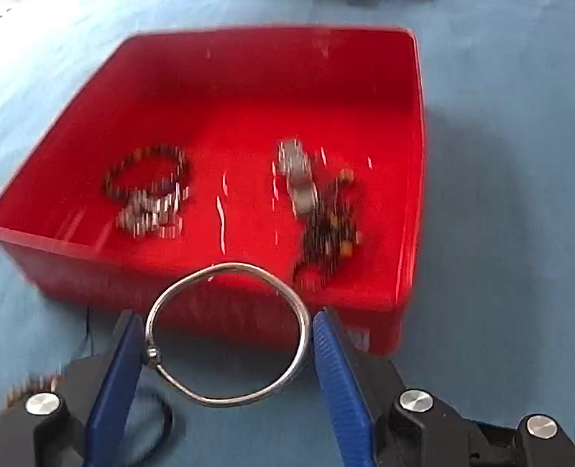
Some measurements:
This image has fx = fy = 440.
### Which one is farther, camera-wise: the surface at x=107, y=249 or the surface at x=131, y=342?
surface at x=107, y=249

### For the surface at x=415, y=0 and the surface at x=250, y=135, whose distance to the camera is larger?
surface at x=415, y=0

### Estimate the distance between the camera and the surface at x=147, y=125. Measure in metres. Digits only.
0.371

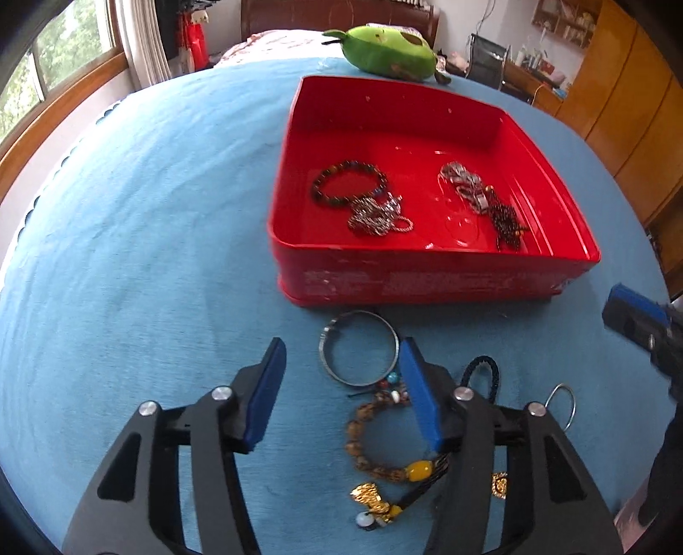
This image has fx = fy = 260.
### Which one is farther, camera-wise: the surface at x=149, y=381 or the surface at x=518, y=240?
surface at x=518, y=240

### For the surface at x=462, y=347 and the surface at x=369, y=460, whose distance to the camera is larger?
surface at x=462, y=347

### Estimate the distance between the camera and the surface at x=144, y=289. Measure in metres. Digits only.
0.163

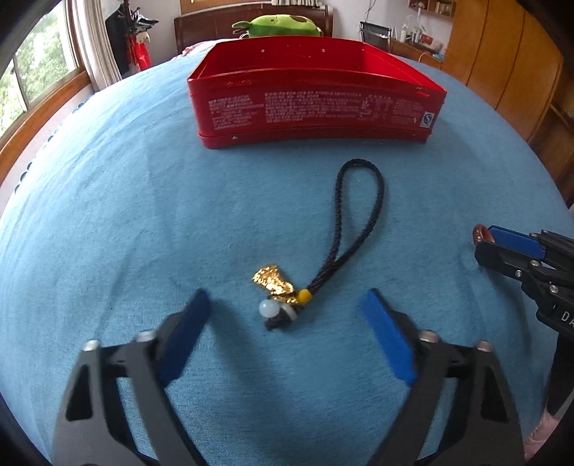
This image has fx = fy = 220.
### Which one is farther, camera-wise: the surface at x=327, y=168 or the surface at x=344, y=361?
surface at x=327, y=168

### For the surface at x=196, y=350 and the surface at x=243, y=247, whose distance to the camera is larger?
surface at x=243, y=247

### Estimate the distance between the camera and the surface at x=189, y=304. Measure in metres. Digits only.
0.091

